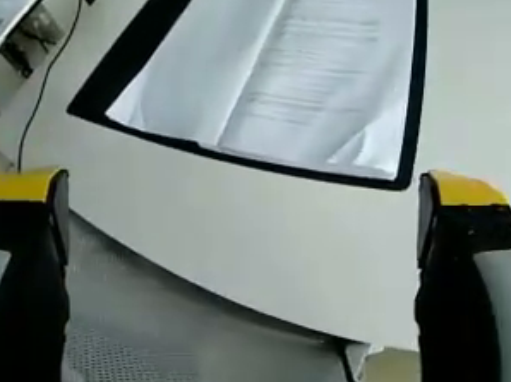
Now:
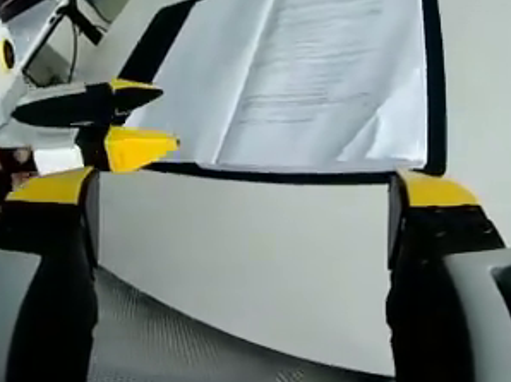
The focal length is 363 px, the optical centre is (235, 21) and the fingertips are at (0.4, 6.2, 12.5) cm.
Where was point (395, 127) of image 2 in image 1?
[378, 143]
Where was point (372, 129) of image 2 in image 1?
[360, 141]
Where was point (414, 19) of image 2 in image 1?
[405, 54]
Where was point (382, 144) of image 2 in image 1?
[366, 155]
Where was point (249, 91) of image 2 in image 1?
[252, 87]
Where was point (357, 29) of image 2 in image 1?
[355, 52]
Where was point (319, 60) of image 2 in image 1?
[319, 72]
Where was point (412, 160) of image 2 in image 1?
[387, 172]
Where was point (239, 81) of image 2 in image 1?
[243, 75]
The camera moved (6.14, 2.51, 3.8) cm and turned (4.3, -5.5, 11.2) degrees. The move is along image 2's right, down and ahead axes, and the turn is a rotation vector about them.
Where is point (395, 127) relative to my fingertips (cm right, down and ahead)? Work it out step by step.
Same point in image 1: (378, 143)
Lens distortion: too large to triangulate
Depth ≈ 24.0 cm
Right of the camera ≈ 11.7 cm
Down from the camera ≈ 7.8 cm
From the fingertips = (right, down, depth) - fingertips = (11.7, 7.8, 24.0) - (0.4, 6.2, 12.5) = (11.3, 1.6, 11.5) cm
Would the fingertips close on that exact spot? no
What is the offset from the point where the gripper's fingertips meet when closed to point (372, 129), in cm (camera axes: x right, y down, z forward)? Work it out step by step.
Same point in image 1: (360, 141)
Lens distortion: noticeable, but triangulation still works here
Corrected for the turn = (360, 141) rotated by (-4.3, 5.5, -11.2) degrees = (430, 145)
Parallax in x = 430 - 372 = 58 px
Pixels from centre = 430 - 235 = 195 px
Depth = (focal length * move right - pixels from centre * move ahead) / parallax = (363 * 6.14 - 195 * 3.8) / 58 = (2228.82 - 741) / 58 = 1487.82 / 58 = 25.7 cm
Right of the camera ≈ 10.6 cm
Down from the camera ≈ 8.3 cm
From the fingertips = (right, down, depth) - fingertips = (10.6, 8.3, 25.7) - (0.4, 6.2, 12.5) = (10.2, 2.1, 13.2) cm
Would the fingertips close on that exact spot? no
